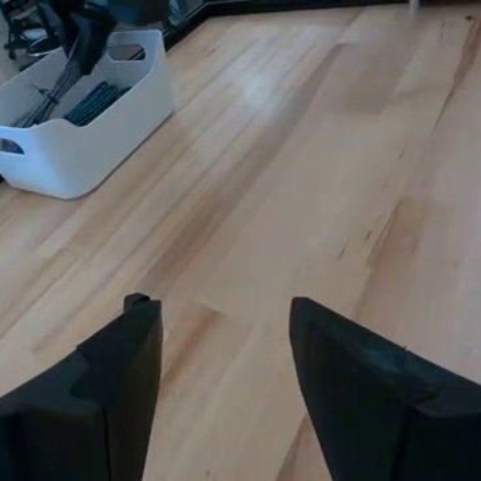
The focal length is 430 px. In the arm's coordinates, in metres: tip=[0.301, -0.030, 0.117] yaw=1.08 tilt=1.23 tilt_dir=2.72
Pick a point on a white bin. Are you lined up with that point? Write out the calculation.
White bin: at (72, 154)
Where the gripper would land if lowered straight down: below the picture
Offset right in the picture ≈ -0.135 m
Offset up in the picture ≈ 0.277 m
Picture right, in the arm's axes = (cos(yaw), sin(yaw)) = (cos(1.08), sin(1.08)) = (0.471, 0.882)
Picture up, in the arm's axes = (-sin(yaw), cos(yaw)) = (-0.882, 0.471)
Move = offset right × picture right + offset up × picture up = -0.135 × (0.471, 0.882) + 0.277 × (-0.882, 0.471) = (-0.308, 0.011) m
Goal = tip + move = (0.301, -0.030) + (-0.308, 0.011) = (-0.007, -0.019) m
Length of the move = √((-0.308)² + 0.011²) = 0.308 m
Lined up (within 0.02 m)? 0.308 ≥ 0.02, so no
